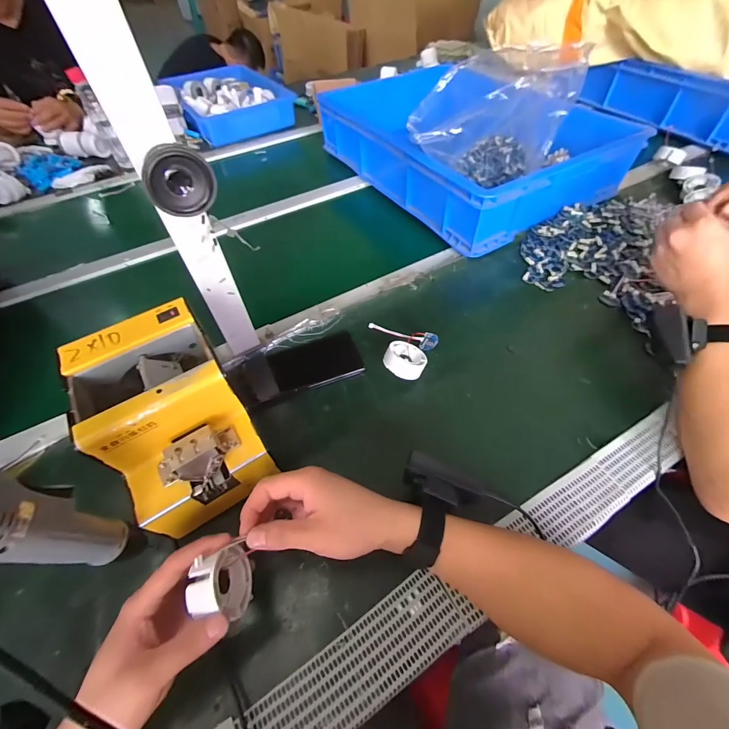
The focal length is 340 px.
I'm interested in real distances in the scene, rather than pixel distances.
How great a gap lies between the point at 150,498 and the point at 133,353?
139 millimetres

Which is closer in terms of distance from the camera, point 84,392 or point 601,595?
point 601,595

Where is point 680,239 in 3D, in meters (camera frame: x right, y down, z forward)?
(0.373, -0.148, 0.398)

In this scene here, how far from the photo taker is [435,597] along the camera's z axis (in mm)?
322

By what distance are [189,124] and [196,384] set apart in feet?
3.407

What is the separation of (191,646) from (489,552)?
23.7 centimetres

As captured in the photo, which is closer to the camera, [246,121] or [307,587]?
[307,587]

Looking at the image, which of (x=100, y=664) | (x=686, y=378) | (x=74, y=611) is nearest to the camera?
(x=100, y=664)

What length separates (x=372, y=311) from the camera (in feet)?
1.757

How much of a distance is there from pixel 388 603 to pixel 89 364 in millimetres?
361

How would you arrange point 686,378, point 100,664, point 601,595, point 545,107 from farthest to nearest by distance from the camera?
1. point 545,107
2. point 686,378
3. point 601,595
4. point 100,664

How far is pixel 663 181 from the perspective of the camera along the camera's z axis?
73.7 cm

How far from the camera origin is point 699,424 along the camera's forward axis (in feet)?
1.212

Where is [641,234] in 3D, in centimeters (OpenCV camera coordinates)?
(48.7, -23.0, 59.2)

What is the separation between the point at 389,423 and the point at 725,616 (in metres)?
0.511

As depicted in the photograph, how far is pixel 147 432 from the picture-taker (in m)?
0.301

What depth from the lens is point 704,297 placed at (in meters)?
0.396

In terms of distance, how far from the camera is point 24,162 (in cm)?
84.1

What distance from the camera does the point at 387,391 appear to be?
0.465 metres

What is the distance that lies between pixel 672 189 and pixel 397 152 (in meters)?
0.597

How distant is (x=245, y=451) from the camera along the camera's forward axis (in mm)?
328

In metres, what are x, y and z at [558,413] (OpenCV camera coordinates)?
(0.247, 0.061, 0.431)

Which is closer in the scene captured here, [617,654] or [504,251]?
[617,654]
